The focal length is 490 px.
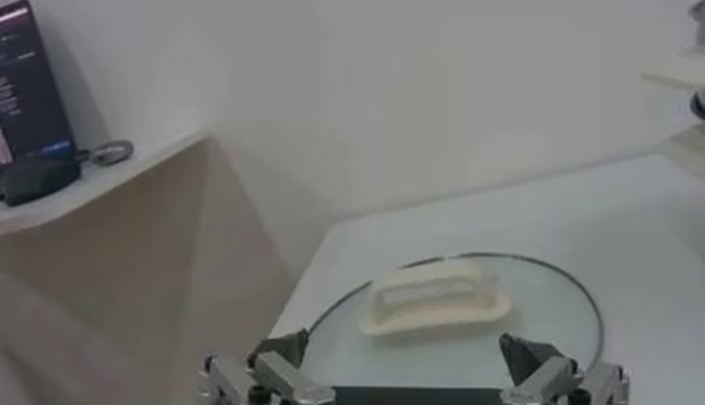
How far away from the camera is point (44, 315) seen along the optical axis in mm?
1029

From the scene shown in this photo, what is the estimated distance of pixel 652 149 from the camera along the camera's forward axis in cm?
65.4

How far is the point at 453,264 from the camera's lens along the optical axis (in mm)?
420

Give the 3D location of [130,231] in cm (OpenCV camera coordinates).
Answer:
(-40.1, 5.5, 91.0)

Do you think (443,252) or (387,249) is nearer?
(443,252)

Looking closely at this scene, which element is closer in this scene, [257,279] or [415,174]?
[415,174]

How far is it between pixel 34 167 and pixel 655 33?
790mm

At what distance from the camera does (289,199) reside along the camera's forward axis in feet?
2.670

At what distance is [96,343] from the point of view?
1.025 m

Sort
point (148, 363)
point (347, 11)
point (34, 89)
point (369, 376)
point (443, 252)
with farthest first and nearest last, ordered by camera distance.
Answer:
point (148, 363), point (34, 89), point (347, 11), point (443, 252), point (369, 376)

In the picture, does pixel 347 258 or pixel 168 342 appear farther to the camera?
pixel 168 342

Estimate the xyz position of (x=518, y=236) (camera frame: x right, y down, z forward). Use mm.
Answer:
(195, 40, 556)

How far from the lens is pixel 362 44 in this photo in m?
0.709

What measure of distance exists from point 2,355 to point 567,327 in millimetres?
1204

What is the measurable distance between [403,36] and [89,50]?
0.504m

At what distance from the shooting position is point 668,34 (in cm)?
61.1

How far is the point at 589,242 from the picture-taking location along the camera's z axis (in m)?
0.497

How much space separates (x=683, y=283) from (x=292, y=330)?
379 mm

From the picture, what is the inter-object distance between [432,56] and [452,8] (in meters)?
0.067

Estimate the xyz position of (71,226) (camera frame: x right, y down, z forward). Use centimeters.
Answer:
(-52.0, 4.5, 93.6)

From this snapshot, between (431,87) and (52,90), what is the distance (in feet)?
1.971

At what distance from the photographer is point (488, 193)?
2.323 ft

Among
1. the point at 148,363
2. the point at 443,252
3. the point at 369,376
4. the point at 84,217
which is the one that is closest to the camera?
the point at 369,376
